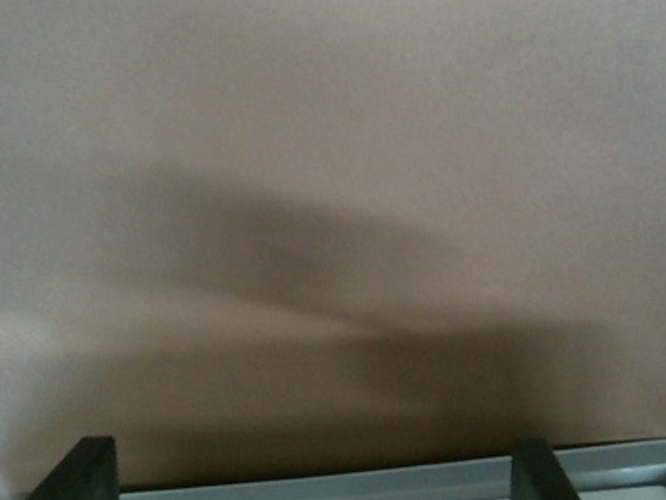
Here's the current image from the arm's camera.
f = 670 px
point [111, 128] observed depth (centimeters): 19.0
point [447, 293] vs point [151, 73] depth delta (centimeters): 3.2
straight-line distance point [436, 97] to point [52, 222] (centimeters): 12.1
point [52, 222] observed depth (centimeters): 20.7
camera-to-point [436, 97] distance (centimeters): 18.1
